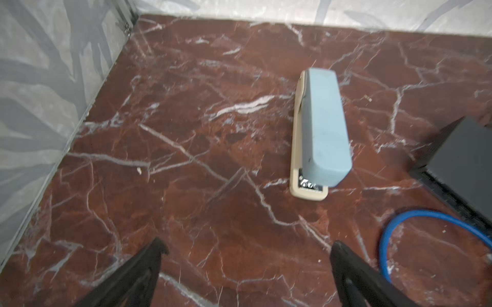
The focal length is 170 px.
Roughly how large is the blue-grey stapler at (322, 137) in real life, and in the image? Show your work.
Actual size ~ 14.4 cm
Edges: (318, 200), (327, 69)
Size in pixels = sqrt((327 - 318)**2 + (200 - 69)**2) = 131 px
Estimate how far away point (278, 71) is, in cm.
27.3
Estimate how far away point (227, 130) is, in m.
0.229
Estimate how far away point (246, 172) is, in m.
0.206
